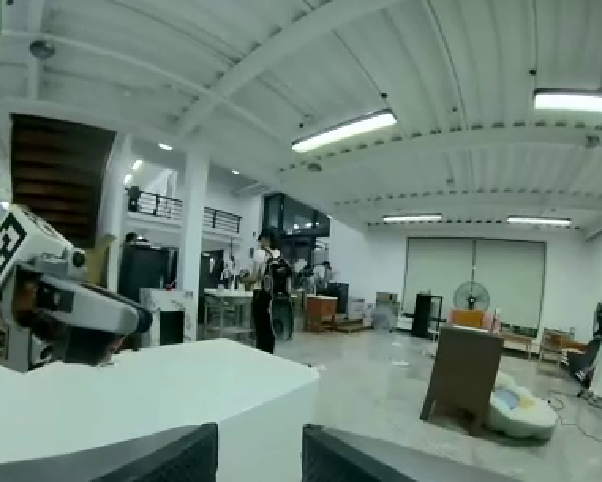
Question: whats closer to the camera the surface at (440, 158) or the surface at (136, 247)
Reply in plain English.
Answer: It's the surface at (136, 247).

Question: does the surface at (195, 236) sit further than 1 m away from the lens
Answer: Yes

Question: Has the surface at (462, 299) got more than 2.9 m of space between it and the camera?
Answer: Yes

